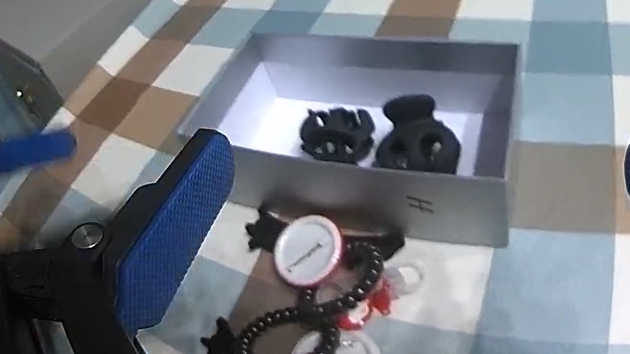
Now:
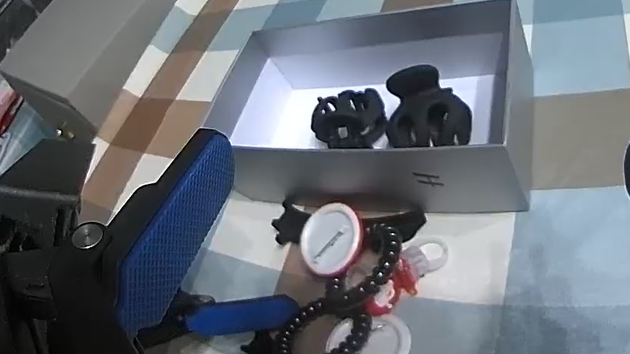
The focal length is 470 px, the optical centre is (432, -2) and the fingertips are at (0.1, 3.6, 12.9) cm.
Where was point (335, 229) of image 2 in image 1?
[315, 241]
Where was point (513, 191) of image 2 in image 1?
[499, 225]
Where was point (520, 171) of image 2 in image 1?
[509, 207]
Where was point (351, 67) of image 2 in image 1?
[344, 85]
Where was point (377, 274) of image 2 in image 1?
[357, 290]
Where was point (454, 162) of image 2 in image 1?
[448, 190]
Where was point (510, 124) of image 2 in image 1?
[510, 160]
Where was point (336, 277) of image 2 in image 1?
[309, 288]
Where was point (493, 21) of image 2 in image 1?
[492, 63]
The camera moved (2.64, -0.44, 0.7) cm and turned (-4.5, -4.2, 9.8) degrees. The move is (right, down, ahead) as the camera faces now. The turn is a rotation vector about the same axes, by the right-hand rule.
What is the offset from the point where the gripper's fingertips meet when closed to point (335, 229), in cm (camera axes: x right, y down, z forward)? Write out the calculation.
Match in image 1: (315, 241)
Lens distortion: significant, but it mostly cancels in the depth
Corrected for the turn = (315, 241) rotated by (4.5, 4.2, -9.8) degrees = (392, 206)
Shift in x = 392 - 335 = 57 px
Pixels from centre = 392 - 432 = -40 px
Depth = (focal length * move right - pixels from centre * move ahead) / shift = (470 * 2.64 - (-40) * 0.7) / 57 = (1240.8 - (-28)) / 57 = 1268.8 / 57 = 22.3 cm
Right of the camera ~ -5.1 cm
Down from the camera ~ 12.2 cm
From the fingertips = (right, down, depth) - fingertips = (-5.1, 12.2, 22.3) - (0.1, 3.6, 12.9) = (-5.2, 8.6, 9.4) cm
Between the fingers? no
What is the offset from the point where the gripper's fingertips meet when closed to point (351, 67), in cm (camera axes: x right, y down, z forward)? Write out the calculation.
Match in image 1: (344, 85)
Lens distortion: small
Corrected for the turn = (344, 85) rotated by (4.5, 4.2, -9.8) degrees = (393, 57)
Shift in x = 393 - 351 = 42 px
Pixels from centre = 393 - 432 = -39 px
Depth = (focal length * move right - pixels from centre * move ahead) / shift = (470 * 2.64 - (-39) * 0.7) / 42 = (1240.8 - (-27.3)) / 42 = 1268.1 / 42 = 30.2 cm
Right of the camera ~ -5.3 cm
Down from the camera ~ 4.6 cm
From the fingertips = (right, down, depth) - fingertips = (-5.3, 4.6, 30.2) - (0.1, 3.6, 12.9) = (-5.4, 1.0, 17.3) cm
Between the fingers? no
